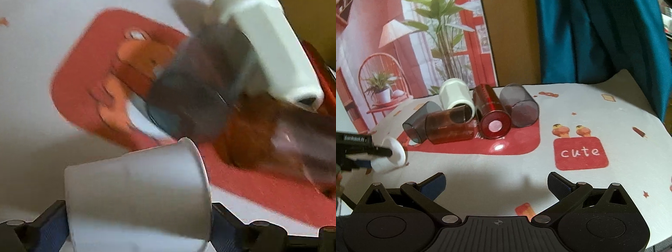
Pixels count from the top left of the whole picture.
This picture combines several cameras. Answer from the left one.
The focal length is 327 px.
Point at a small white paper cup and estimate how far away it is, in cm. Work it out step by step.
Location: (138, 197)
Edge pixels: (65, 200), (211, 196)
Span in pixels = √((211 − 65)² + (200 − 196)²) = 146 px
True span ≈ 6.2 cm
Distance = focal length × true span / span in pixels = 327 × 6.2 / 146 = 13.9 cm
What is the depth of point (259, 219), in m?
0.238
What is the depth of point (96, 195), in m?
0.134
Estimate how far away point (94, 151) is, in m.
0.222
